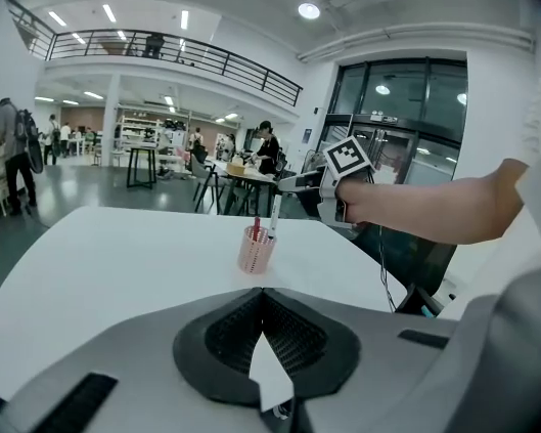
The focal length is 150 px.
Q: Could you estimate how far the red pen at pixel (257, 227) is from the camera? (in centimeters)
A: 39.9 cm
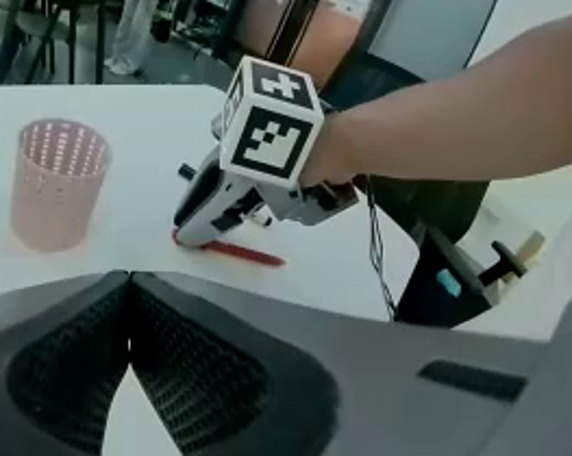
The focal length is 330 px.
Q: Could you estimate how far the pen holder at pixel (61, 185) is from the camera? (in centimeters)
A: 20.8 cm
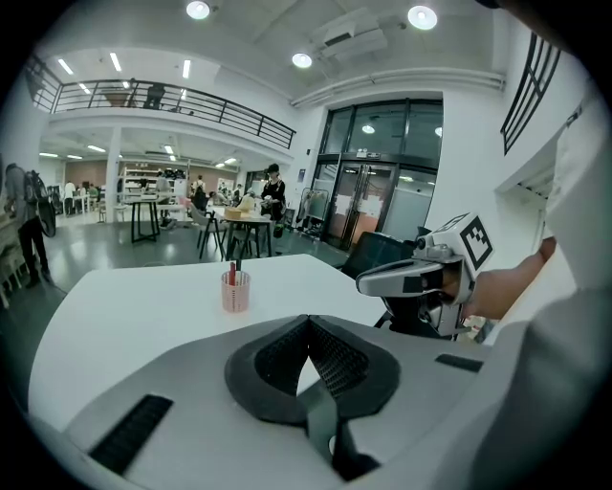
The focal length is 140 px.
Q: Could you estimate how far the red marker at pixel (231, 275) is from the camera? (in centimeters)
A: 39.6 cm
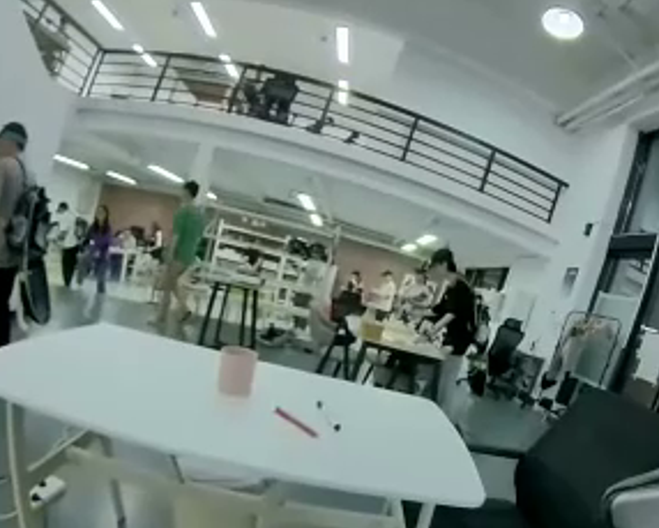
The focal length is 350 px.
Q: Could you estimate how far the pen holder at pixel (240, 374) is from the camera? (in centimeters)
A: 82.3 cm
